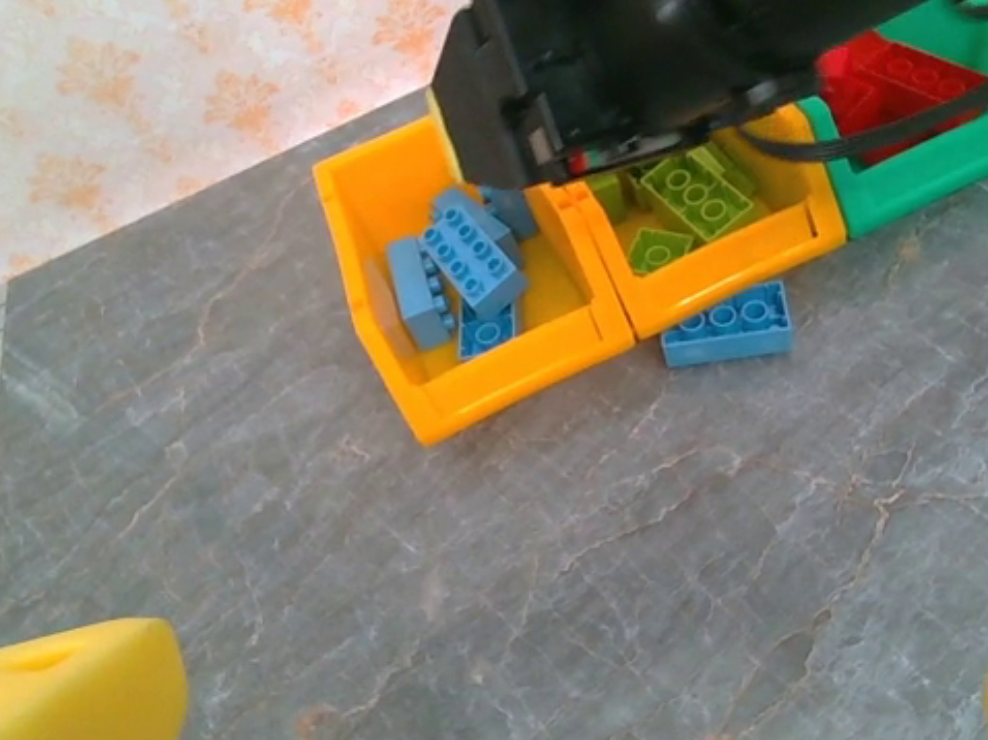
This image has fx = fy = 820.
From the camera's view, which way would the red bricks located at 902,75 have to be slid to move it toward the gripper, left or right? left
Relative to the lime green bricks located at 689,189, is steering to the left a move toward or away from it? away from
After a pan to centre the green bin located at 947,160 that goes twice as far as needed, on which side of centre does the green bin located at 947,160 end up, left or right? left
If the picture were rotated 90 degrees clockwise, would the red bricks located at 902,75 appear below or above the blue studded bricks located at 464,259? below
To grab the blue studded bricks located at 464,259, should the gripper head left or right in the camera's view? left
